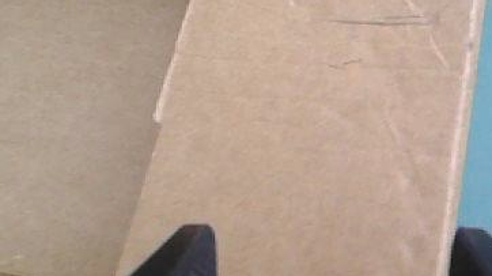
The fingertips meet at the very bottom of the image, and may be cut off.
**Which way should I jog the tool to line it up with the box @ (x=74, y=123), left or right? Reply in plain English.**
Left!

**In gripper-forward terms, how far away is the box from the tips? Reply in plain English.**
It's 18.3 cm.

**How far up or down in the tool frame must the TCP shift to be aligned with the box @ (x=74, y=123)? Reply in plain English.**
Shift 4.8 cm down.

